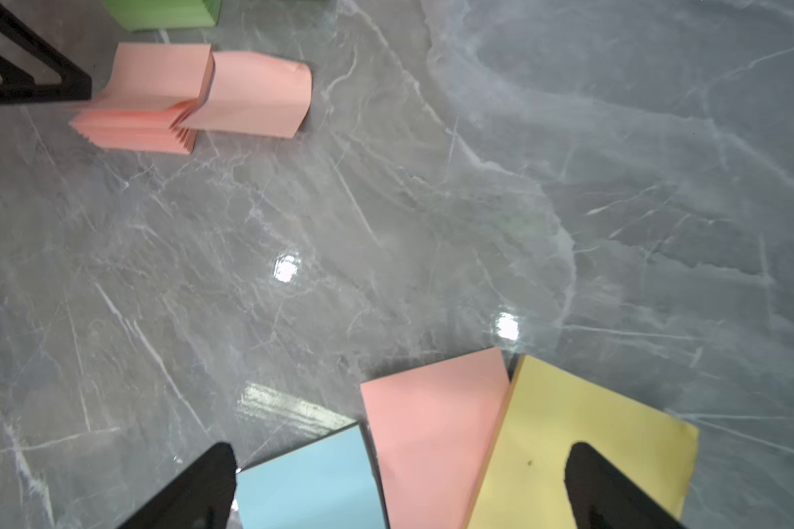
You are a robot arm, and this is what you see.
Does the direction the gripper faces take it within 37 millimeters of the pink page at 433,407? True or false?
false

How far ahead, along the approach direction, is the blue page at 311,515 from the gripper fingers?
approximately 43 millimeters

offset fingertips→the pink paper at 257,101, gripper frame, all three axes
102 millimeters to the left, 78 millimeters up, 196 millimeters forward

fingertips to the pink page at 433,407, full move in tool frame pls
16 millimeters to the right, 55 millimeters down, 68 millimeters forward

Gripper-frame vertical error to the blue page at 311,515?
101 millimeters down

